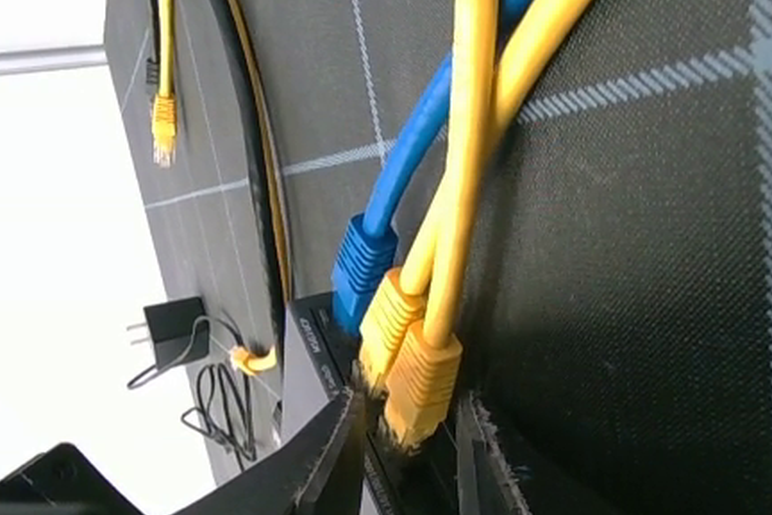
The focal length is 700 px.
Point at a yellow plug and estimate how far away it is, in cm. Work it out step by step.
Position in the image: (163, 124)
Edge pixels: (164, 95), (164, 167)
Size in pixels = 167 - 95 = 72 px
True size ≈ 4.3 cm
Depth = focal length × true size / size in pixels = 700 × 4.3 / 72 = 41.8 cm
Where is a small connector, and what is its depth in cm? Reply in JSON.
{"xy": [422, 376], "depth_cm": 13.9}
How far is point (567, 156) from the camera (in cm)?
10.5
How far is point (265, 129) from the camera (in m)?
0.244
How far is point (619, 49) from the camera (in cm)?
9.0
